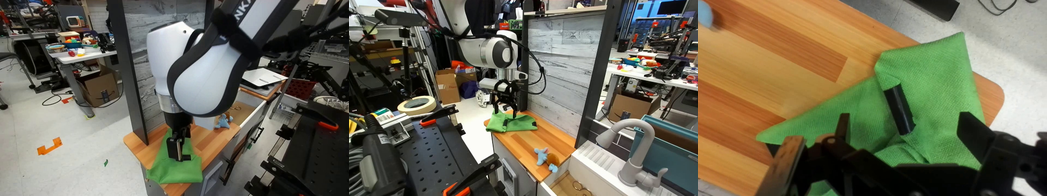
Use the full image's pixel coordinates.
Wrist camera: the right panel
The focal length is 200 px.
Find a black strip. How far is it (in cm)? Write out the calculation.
Pixel: (899, 109)
Opposite edges: (892, 87), (909, 133)
Span in the image = √((909 − 892)² + (133 − 87)²) = 49 px
True span ≈ 5.1 cm
Distance from the camera = focal length × true span / span in the image = 200 × 5.1 / 49 = 20.8 cm
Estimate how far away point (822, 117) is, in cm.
21.7
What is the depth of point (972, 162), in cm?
21.0
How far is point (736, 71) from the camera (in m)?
0.21
